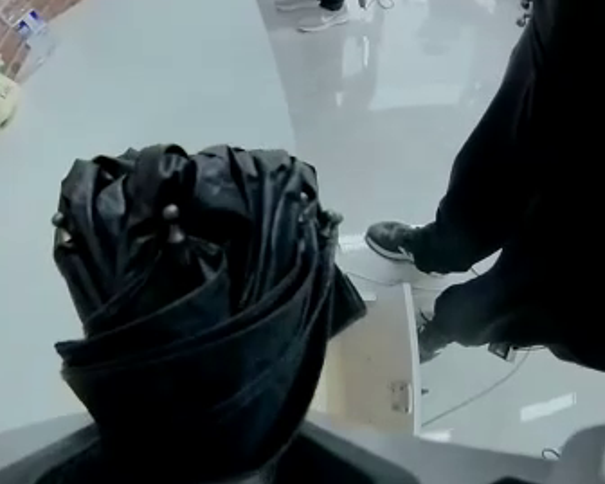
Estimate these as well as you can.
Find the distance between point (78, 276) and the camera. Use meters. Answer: 0.055 meters
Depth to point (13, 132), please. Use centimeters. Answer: 30.6 centimeters
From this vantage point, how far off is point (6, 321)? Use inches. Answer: 7.5 inches
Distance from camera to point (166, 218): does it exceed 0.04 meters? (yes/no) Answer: Yes
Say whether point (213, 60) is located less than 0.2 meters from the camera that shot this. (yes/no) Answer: No
